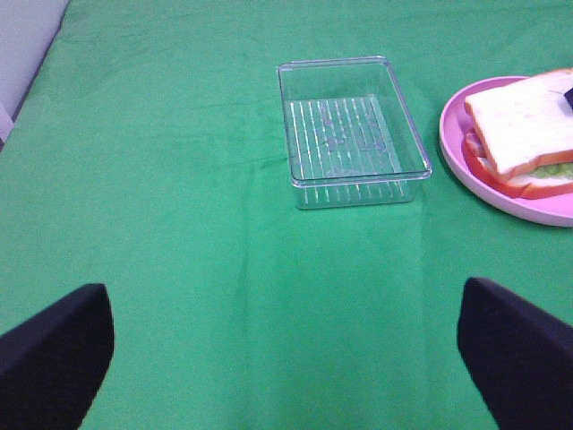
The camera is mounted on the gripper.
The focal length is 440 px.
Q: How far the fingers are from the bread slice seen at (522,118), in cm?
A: My estimate: 43.9 cm.
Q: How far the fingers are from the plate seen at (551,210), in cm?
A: My estimate: 40.9 cm.
